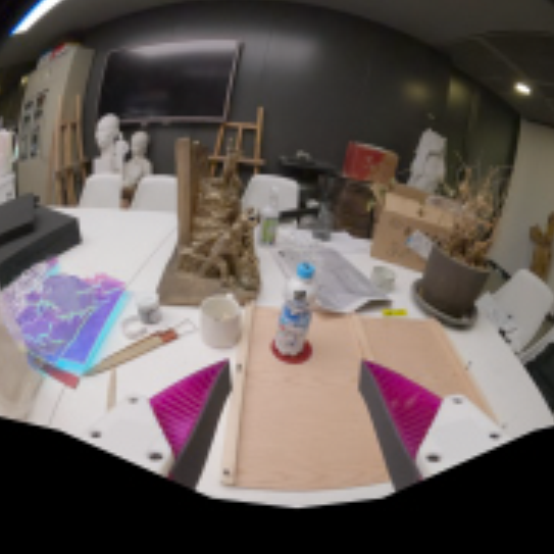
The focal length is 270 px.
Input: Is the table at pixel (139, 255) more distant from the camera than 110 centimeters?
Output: No.
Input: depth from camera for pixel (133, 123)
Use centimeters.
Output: Roughly 209.3 centimeters from the viewpoint.
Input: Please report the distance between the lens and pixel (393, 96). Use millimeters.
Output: 2063 millimeters from the camera.
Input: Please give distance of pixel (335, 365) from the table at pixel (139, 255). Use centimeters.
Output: Estimated: 70.8 centimeters.
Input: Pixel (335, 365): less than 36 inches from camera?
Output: Yes.
